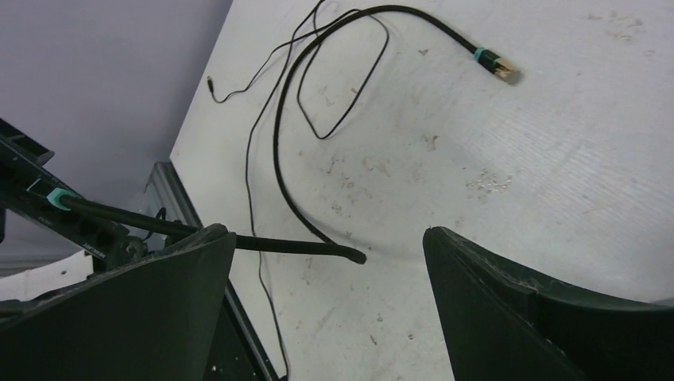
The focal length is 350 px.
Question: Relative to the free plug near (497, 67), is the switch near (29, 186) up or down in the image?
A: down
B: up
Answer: A

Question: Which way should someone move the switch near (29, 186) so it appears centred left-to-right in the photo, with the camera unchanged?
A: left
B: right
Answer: B

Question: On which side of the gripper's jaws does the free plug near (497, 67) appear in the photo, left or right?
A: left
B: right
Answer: B

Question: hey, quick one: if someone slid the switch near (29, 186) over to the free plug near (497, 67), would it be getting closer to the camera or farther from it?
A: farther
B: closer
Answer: A

